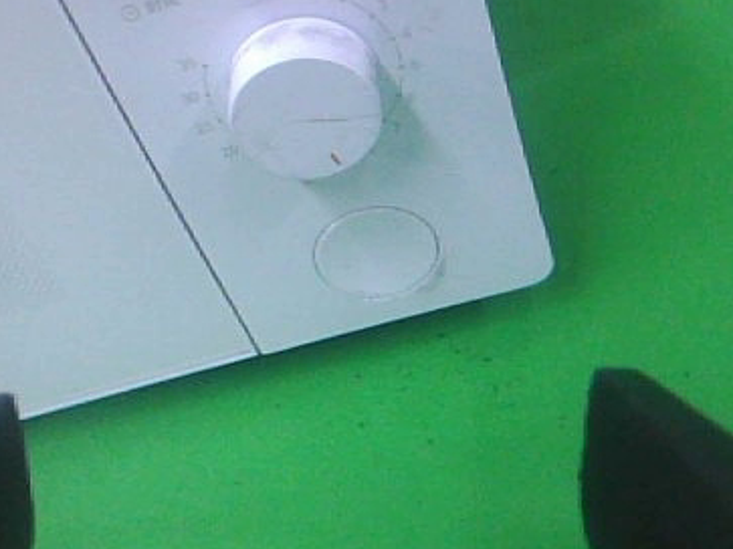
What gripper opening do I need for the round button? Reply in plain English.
The physical width of the round button comes out to 3.6 cm.
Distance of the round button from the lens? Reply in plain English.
From the lens, the round button is about 28.6 cm away.
